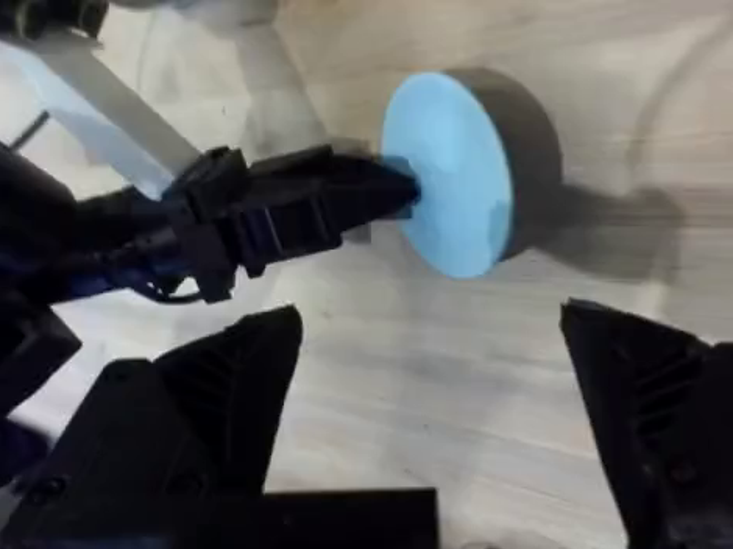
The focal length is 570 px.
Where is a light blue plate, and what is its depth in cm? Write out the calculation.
Location: (440, 133)
Endpoints: (421, 74), (477, 275)
Span in pixels = √((477 - 421)² + (275 - 74)²) = 209 px
Real span ≈ 11.0 cm
Distance from the camera = focal length · real span / span in pixels = 570 · 11.0 / 209 = 30.0 cm
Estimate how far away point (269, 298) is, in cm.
45.9
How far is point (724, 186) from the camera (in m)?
0.266
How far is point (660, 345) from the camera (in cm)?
15.3
